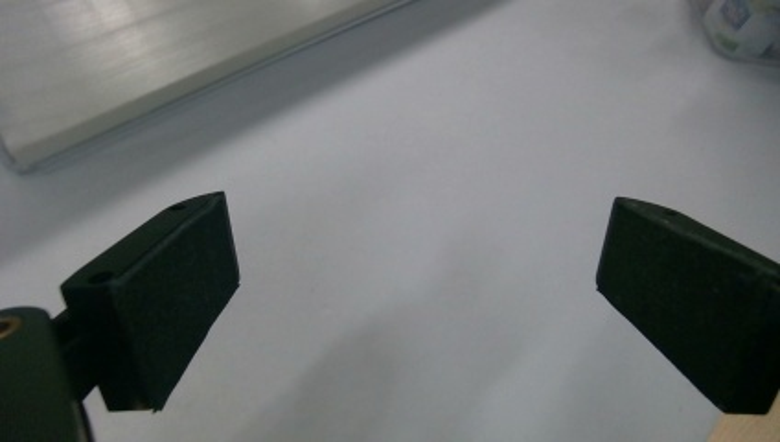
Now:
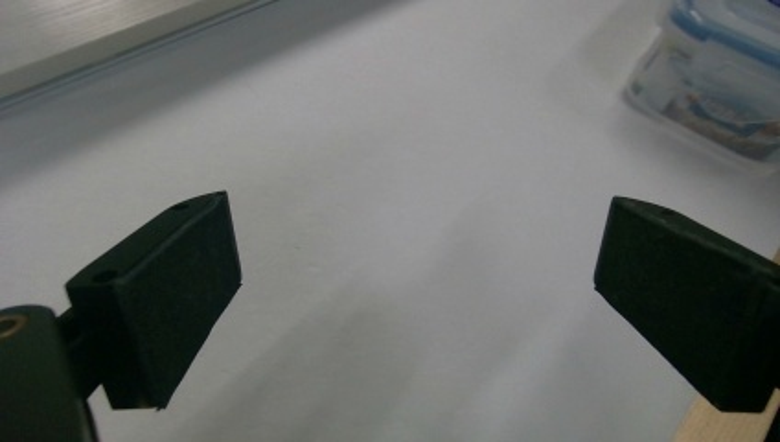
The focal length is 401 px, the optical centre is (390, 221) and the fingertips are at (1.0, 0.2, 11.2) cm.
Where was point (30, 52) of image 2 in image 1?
[76, 113]
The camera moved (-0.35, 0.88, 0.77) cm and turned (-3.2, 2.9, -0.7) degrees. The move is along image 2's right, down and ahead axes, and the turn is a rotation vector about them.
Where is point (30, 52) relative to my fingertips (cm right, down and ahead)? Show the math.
Match in image 1: (76, 113)
Lens distortion: small
Without the rotation = (76, 113) rotated by (3.2, -2.9, 0.7) degrees = (37, 79)
Shift in y = 79 - 52 = 27 px
Pixels from centre = 79 - 221 = -142 px
Depth = (focal length * move down - pixels from centre * move ahead) / shift = (401 * 0.88 - (-142) * 0.77) / 27 = (352.88 - (-109.34)) / 27 = 462.22 / 27 = 17.1 cm
Right of the camera: about -15.5 cm
Down from the camera: about -7.3 cm
Offset = (right, down, depth) - fingertips = (-15.5, -7.3, 17.1) - (1.0, 0.2, 11.2) = (-16.5, -7.5, 5.9) cm
If I closed now, would that point be between the fingertips? no
